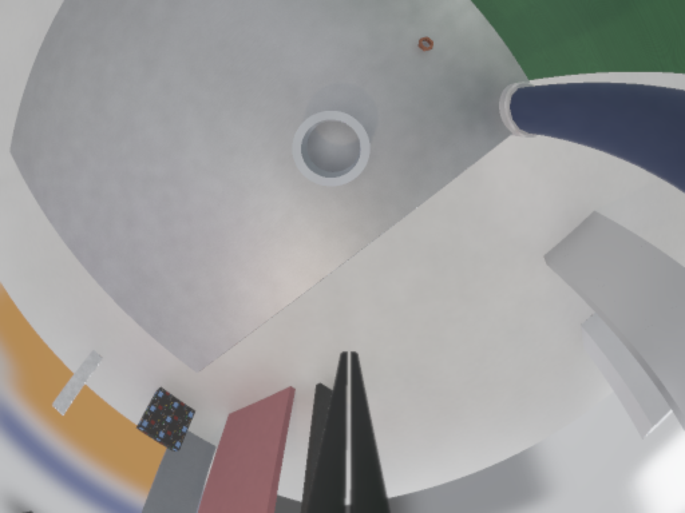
- Along the viewing direction, how far away is the nut at (428, 40)? In metres, please. Number only.
= 0.281
- What's the depth to the spot at pixel (236, 8)? In metres, please. Number only.
= 0.263
- So is the spot at pixel (522, 380) further from the camera than 0.9 meters, would you say? Return a boolean.
= True
